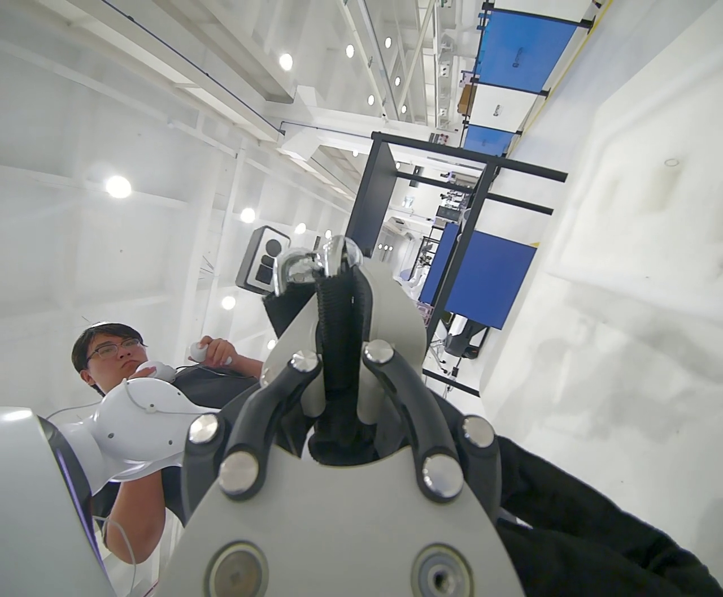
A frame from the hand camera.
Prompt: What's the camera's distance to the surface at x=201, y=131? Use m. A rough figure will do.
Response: 3.3

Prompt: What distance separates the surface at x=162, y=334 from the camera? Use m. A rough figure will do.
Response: 3.5

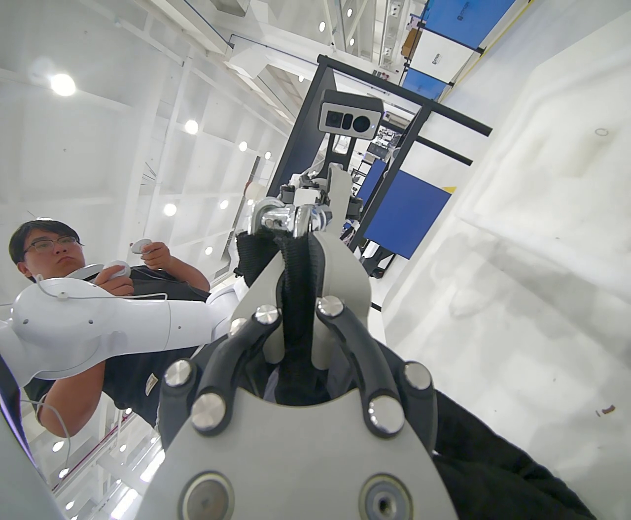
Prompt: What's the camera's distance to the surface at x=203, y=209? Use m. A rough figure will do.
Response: 4.7

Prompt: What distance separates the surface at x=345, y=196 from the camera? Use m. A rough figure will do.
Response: 0.2

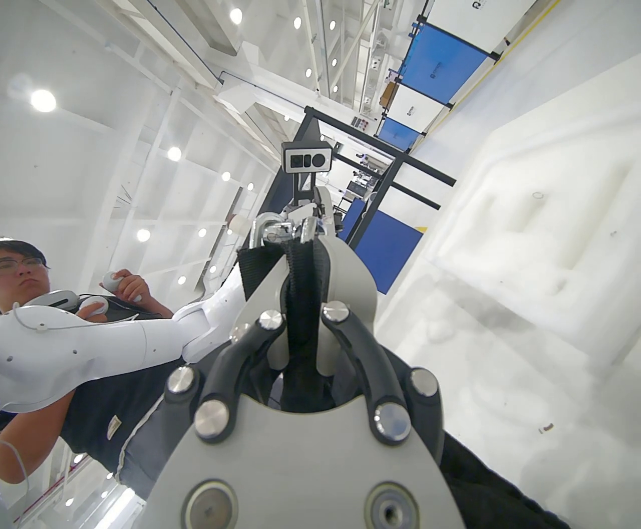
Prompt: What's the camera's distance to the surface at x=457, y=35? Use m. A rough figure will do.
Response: 2.4

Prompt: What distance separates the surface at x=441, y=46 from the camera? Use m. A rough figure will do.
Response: 2.6

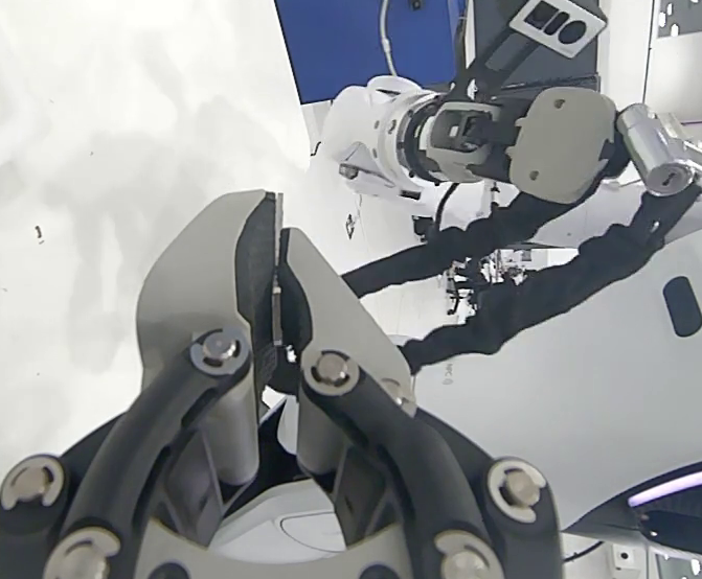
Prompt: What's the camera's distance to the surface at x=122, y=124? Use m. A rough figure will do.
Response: 0.4

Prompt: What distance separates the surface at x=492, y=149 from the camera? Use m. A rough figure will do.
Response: 0.3

